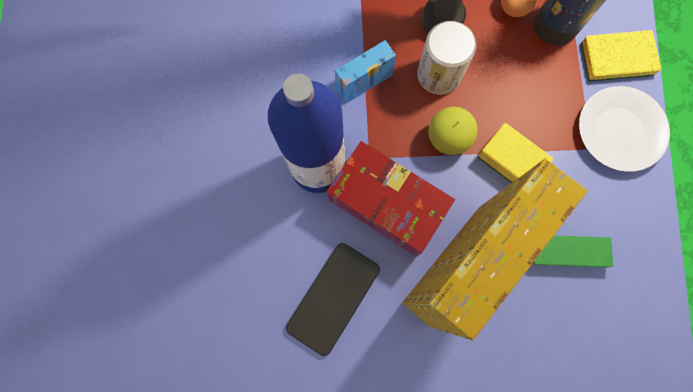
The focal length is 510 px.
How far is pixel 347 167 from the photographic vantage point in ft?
2.483

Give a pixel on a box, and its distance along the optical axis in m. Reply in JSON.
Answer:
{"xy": [494, 251], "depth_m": 0.507}

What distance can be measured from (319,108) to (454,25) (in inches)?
12.40

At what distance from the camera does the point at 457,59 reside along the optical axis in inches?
29.08

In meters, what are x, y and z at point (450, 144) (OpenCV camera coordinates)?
(0.158, -0.079, 0.768)

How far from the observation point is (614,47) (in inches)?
32.78

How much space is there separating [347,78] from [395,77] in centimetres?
11.5

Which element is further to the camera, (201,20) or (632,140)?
(201,20)

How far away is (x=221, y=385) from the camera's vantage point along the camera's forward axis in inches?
29.72

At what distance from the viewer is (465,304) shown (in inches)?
19.56

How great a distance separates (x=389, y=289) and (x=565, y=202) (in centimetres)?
33.6

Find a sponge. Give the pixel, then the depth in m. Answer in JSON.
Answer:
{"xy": [620, 55], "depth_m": 0.829}

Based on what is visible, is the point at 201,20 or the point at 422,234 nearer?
the point at 422,234

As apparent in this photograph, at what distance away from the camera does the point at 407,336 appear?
2.514ft

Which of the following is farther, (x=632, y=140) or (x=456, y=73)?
(x=632, y=140)

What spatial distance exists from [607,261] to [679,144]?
1.197 metres

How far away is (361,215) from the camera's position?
0.748 meters

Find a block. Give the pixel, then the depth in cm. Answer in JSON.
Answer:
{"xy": [577, 252], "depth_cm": 76.6}

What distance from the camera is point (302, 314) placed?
76.7 cm

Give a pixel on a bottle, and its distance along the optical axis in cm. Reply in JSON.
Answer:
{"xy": [308, 131], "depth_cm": 56.3}

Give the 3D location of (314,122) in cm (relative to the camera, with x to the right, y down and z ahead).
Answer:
(-3.5, -8.1, 55.6)
